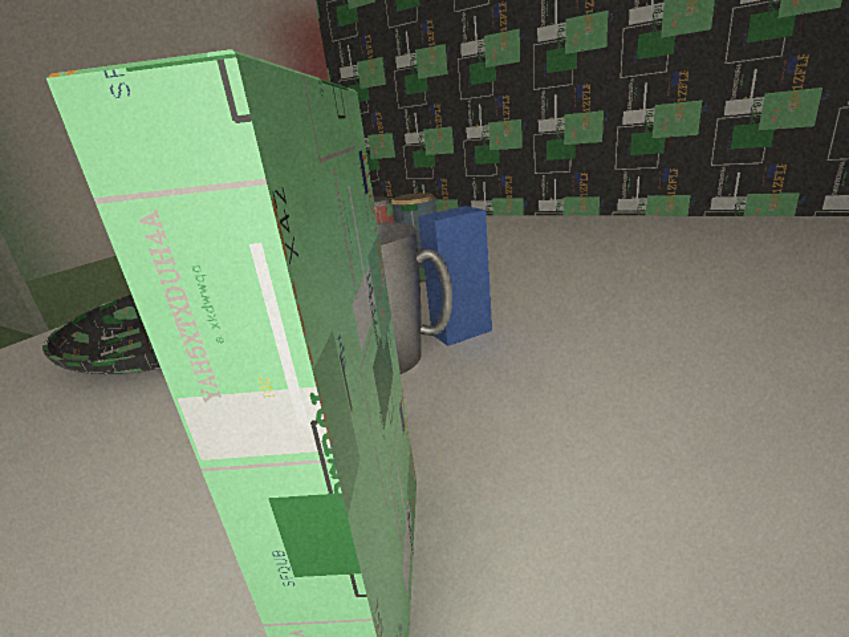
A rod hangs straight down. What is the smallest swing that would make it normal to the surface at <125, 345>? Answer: About 0°.
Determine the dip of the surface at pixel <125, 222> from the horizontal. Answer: About 90°.
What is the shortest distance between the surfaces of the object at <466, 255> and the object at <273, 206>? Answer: About 19.6 centimetres.
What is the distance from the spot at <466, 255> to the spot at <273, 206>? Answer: About 37.3 centimetres.
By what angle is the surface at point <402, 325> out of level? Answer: About 85°.
